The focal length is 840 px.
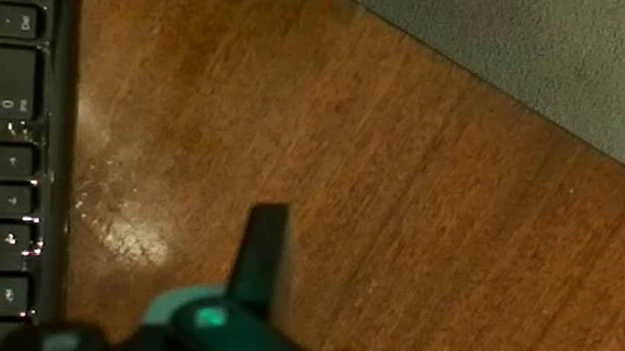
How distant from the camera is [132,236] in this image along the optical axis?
1.410ft

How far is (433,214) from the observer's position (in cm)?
44.7

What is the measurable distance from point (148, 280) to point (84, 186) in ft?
0.194

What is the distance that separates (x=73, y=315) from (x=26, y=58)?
136 millimetres

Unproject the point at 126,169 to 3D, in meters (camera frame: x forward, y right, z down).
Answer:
(0.419, -0.092, -0.003)

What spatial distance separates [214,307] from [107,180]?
0.315 metres

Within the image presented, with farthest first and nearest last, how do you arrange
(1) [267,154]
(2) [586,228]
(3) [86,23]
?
(2) [586,228], (1) [267,154], (3) [86,23]

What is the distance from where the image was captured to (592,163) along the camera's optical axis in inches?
17.68

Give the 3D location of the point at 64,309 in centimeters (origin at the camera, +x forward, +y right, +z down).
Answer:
(43.3, -12.5, 6.8)

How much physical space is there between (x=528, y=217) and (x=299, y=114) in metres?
0.139

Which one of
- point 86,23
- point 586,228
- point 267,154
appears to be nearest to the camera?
point 86,23

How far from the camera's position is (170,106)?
413mm

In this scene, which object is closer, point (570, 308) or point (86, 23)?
point (86, 23)

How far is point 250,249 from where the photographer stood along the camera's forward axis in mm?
137

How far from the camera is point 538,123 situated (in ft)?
1.443

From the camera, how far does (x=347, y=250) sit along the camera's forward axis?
44.7 cm

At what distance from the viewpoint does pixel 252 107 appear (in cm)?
41.9

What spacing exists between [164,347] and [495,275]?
1.211ft

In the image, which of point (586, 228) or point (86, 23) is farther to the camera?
point (586, 228)

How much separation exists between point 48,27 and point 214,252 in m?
0.138

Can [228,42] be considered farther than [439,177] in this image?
No

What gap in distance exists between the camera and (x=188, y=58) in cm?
40.8

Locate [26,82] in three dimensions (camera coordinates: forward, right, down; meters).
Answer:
(0.385, -0.129, -0.042)
